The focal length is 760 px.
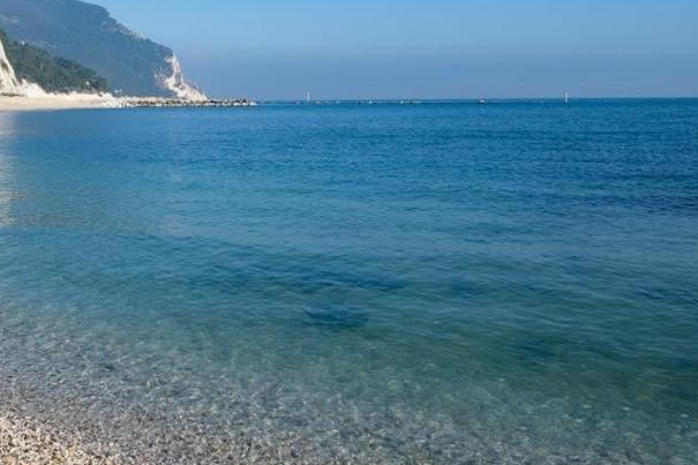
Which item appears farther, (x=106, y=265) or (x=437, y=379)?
(x=106, y=265)

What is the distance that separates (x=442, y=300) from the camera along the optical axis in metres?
14.8

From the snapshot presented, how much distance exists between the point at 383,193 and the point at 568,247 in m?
11.8

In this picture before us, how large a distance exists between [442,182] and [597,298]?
2043cm

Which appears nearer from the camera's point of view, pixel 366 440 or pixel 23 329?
pixel 366 440

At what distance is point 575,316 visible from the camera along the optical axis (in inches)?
555

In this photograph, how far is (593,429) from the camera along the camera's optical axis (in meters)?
9.57

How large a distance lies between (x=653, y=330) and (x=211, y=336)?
736 cm

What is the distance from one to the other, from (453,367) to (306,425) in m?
2.99

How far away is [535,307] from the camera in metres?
14.6

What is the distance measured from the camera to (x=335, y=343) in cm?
1213

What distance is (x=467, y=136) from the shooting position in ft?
262

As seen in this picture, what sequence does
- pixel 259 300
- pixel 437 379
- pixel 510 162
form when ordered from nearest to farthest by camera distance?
pixel 437 379, pixel 259 300, pixel 510 162

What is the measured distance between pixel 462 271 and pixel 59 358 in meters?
9.39

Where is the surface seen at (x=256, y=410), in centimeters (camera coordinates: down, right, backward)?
(218, -117, -946)

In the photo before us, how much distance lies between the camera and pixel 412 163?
1821 inches

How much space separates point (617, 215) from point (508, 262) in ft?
31.1

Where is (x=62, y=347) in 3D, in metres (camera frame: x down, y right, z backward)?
(1.75, -4.34, -11.17)

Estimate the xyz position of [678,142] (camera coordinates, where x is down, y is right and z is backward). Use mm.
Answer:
(-7712, 27142, -67130)

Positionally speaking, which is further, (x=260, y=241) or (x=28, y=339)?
(x=260, y=241)

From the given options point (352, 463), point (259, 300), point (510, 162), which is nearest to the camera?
point (352, 463)

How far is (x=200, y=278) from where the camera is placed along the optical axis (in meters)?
15.8

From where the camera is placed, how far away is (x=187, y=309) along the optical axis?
1352 cm
